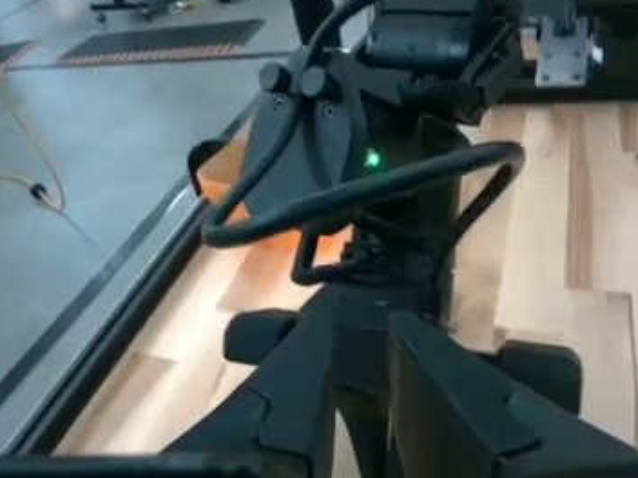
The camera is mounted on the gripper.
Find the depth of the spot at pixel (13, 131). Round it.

approximately 121 inches

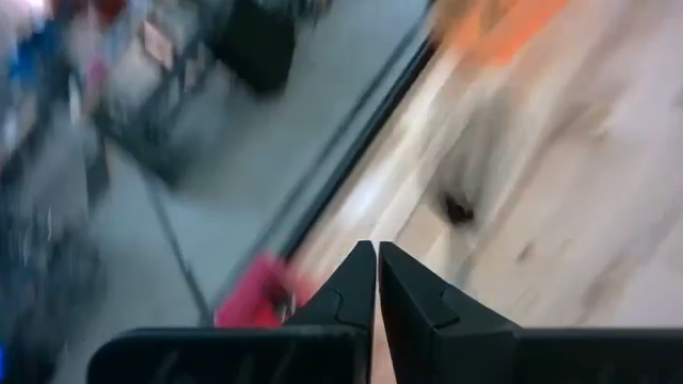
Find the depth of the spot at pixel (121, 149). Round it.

approximately 98 inches

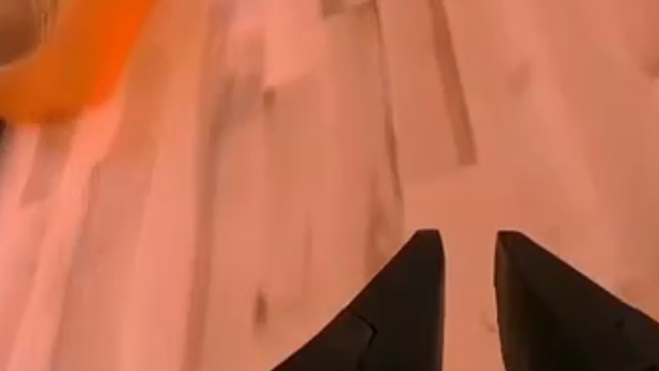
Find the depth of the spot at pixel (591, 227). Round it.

approximately 10 inches

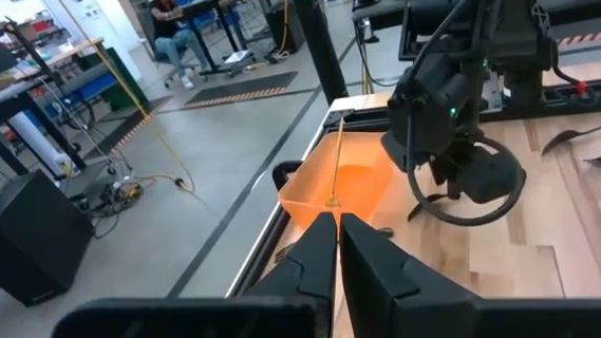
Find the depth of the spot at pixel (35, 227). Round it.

approximately 76 inches

